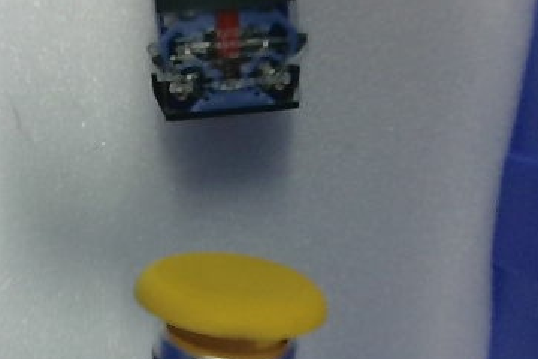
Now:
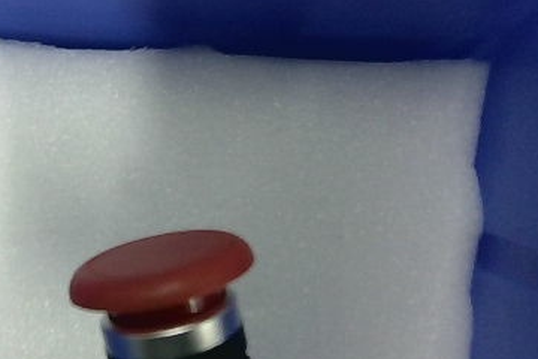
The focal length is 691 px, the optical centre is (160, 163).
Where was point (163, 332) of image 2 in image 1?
moved
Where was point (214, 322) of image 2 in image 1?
moved
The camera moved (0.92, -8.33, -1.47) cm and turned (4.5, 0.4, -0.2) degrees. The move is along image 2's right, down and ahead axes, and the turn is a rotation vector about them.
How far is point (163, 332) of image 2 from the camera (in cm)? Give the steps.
In image 1: it moved, so can't triangulate
Estimated depth ≈ 12.9 cm
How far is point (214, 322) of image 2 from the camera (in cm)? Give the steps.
In image 1: it moved, so can't triangulate
Estimated depth ≈ 13.2 cm
